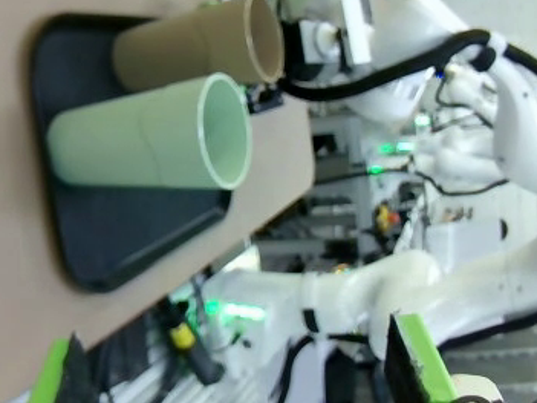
How much jaw opening does the cup @ (179, 135) require in m?
=> approx. 0.073 metres
How long is the cup @ (179, 135) at its longest point in m?
=> approx. 0.172 metres
What distance is there between the tray @ (115, 230) and the cup @ (179, 135) in m?
=> approx. 0.196 metres
Hey, which is nearer the camera, the tray or the cup @ (179, 135)?
=> the cup
